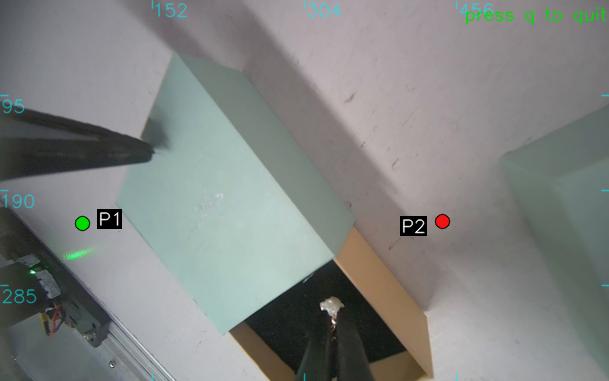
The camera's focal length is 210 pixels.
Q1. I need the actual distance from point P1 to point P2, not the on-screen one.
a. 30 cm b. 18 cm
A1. a.

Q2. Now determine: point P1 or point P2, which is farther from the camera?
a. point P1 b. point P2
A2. a.

